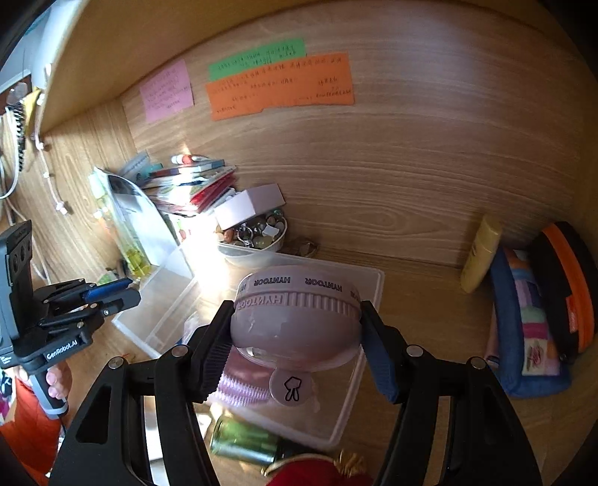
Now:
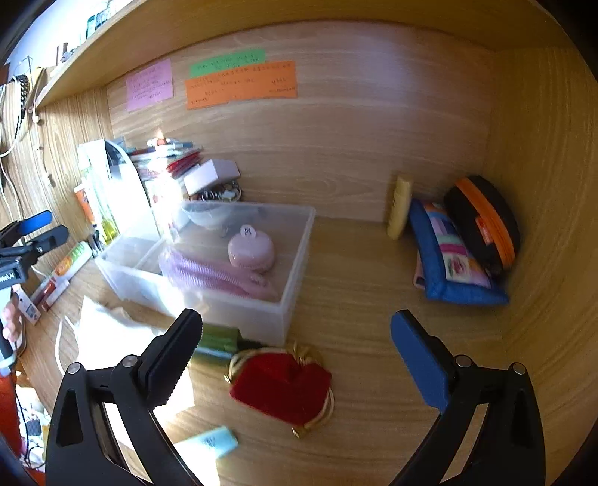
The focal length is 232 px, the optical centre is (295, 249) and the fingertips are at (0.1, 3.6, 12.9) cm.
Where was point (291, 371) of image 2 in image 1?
[332, 480]
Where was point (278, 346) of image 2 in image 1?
[322, 452]
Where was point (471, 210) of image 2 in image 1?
[564, 283]
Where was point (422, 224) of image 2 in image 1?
[505, 289]
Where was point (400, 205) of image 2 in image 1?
[482, 256]
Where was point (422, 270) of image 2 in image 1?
[497, 349]
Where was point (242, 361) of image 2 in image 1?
[281, 464]
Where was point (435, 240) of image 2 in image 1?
[519, 319]
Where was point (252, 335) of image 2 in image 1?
[295, 438]
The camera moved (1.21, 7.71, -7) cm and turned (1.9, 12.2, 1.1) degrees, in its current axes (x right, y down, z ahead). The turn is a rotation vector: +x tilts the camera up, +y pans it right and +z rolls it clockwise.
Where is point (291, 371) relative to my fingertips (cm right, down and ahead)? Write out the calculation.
In image 1: (332, 480)
Lens distortion: too large to triangulate
Depth ≈ 17.3 cm
Right of the camera ≈ -0.3 cm
Down from the camera ≈ 10.1 cm
Offset = (right, down, depth) − fingertips = (-0.3, 10.1, 17.3) − (0.1, 3.6, 12.9) = (-0.4, 6.5, 4.4) cm
Between the fingers? no
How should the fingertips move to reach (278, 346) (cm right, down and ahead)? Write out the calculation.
In image 1: (322, 452)
Lens distortion: too large to triangulate
Depth ≈ 22.2 cm
Right of the camera ≈ -1.7 cm
Down from the camera ≈ 10.0 cm
Offset = (right, down, depth) − fingertips = (-1.7, 10.0, 22.2) − (0.1, 3.6, 12.9) = (-1.8, 6.4, 9.3) cm
Between the fingers? no
